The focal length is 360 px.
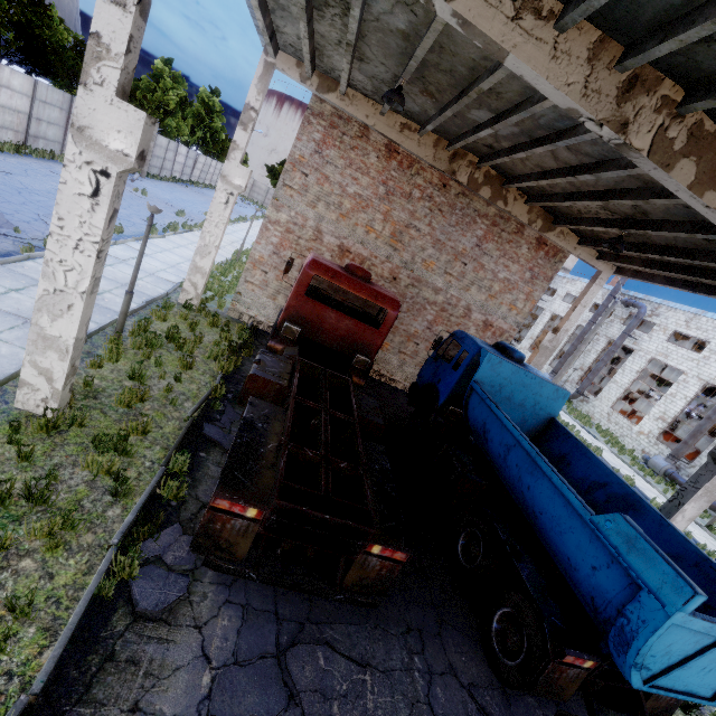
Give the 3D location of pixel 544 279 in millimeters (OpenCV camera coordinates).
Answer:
(7187, -3043, 13812)

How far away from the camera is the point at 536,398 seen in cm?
952

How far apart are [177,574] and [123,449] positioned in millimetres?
2237

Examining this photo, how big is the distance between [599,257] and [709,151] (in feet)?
27.3

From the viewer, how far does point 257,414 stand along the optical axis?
6098 mm

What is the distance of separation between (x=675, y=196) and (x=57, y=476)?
37.4ft

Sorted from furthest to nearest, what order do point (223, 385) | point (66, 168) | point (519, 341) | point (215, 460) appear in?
1. point (519, 341)
2. point (223, 385)
3. point (215, 460)
4. point (66, 168)

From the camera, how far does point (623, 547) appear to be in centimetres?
454

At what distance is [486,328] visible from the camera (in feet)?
47.2

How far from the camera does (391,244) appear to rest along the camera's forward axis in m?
12.8

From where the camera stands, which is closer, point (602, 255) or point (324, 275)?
point (324, 275)

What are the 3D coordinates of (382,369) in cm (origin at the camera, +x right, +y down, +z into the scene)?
(99, 48, 1466)

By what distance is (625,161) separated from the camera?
697 centimetres

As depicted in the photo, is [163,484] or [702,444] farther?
[702,444]

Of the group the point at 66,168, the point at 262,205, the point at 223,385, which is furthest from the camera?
the point at 262,205

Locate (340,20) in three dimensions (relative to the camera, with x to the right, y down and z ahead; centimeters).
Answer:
(-34, -665, 706)

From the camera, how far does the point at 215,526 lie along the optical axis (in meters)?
4.43

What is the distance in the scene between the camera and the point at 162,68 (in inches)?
1430

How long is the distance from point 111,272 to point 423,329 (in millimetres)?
11058

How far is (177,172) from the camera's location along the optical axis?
132 feet

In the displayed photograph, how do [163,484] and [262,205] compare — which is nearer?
[163,484]

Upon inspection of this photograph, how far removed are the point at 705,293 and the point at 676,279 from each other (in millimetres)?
1106

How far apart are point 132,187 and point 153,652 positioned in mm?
29724
